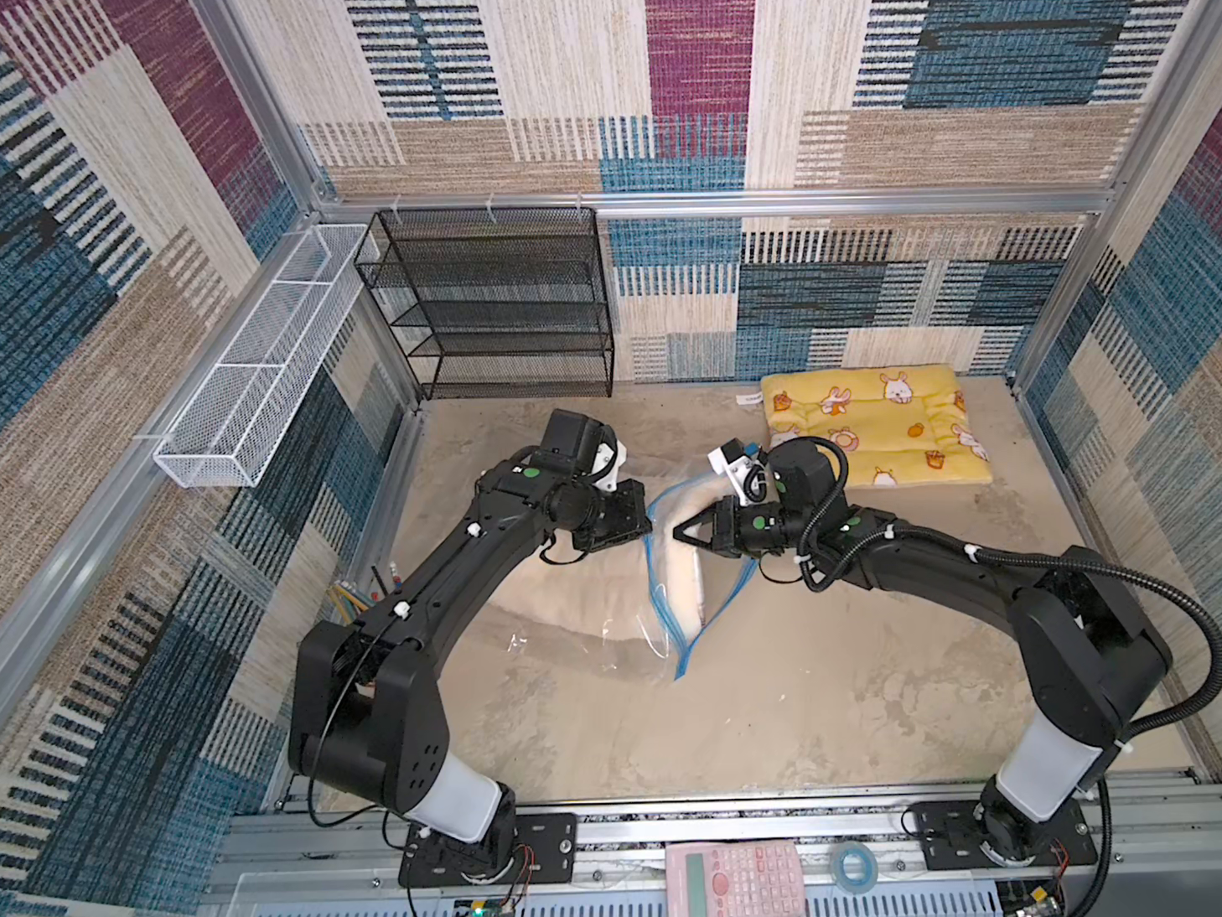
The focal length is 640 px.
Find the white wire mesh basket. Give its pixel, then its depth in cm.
(234, 425), 71.9 cm
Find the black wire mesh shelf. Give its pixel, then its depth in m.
(484, 303), 1.108 m
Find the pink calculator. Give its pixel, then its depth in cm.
(707, 884), 71.5 cm
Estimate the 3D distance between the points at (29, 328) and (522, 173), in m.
0.581
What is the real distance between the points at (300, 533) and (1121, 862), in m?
1.135
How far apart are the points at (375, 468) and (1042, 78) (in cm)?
119.3
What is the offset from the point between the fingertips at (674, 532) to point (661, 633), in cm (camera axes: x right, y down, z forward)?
-1.5, 12.2, -3.2
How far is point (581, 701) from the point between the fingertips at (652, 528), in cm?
25.6
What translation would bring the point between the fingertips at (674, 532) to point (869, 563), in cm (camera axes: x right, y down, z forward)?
20.3, 0.6, -18.8
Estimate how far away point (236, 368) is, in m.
0.738
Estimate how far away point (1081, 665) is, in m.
0.472
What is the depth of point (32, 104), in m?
0.549
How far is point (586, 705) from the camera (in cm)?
85.8
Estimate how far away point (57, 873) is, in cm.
56.4
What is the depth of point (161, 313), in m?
0.682
